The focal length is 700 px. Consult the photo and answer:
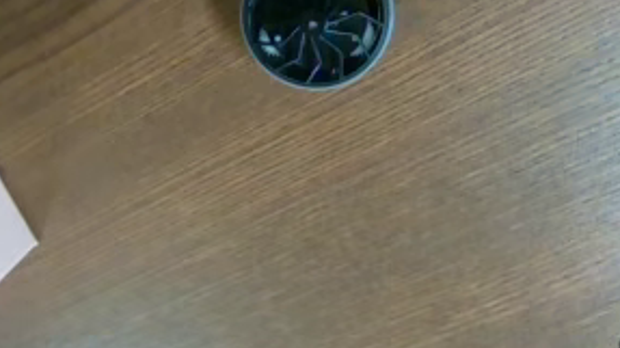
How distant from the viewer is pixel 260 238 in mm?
295

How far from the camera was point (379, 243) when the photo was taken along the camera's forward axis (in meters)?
0.291

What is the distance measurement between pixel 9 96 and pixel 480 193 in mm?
194

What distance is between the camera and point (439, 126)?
27.0 cm

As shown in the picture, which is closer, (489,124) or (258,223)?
(489,124)

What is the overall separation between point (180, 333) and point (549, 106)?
0.594 ft

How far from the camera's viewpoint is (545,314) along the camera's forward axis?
0.296 metres

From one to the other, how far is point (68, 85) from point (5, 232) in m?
0.067

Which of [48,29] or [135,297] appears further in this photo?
[135,297]

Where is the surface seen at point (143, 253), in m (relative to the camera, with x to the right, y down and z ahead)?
(-0.072, 0.034, 0.302)

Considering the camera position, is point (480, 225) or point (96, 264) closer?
point (480, 225)

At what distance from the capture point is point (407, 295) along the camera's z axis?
0.298m

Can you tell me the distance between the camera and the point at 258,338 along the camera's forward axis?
1.026 feet

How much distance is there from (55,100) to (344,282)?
0.462ft

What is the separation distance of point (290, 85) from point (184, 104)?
1.70 inches

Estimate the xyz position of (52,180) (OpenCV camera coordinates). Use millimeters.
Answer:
(-110, 3, 293)

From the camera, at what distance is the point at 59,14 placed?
265 millimetres

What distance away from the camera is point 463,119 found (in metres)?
0.269

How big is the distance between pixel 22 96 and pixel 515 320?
8.70 inches

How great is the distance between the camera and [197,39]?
0.265 m

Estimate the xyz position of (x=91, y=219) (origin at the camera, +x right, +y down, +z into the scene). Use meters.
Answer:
(-0.094, 0.019, 0.298)
